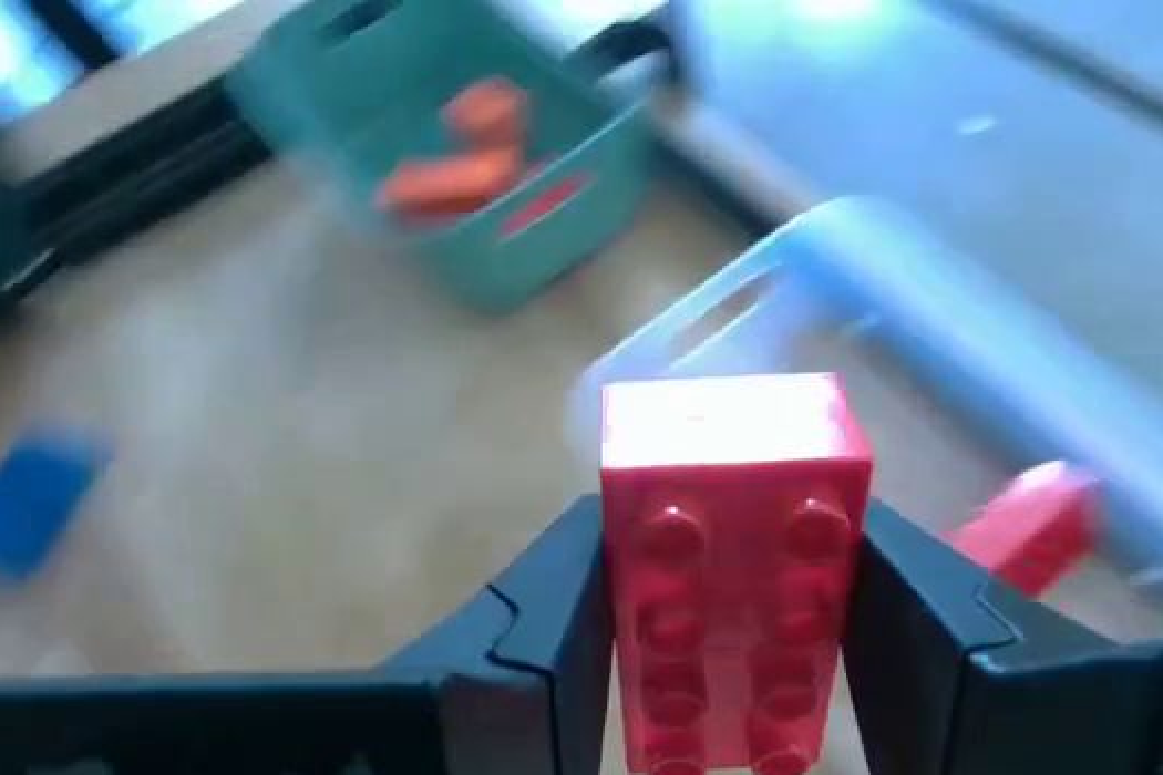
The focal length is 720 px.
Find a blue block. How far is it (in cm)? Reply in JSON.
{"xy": [5, 534], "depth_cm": 32.2}
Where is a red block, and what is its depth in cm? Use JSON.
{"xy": [734, 455], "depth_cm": 8.2}
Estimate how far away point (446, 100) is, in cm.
44.0
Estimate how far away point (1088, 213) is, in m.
1.360
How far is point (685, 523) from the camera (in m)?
0.082
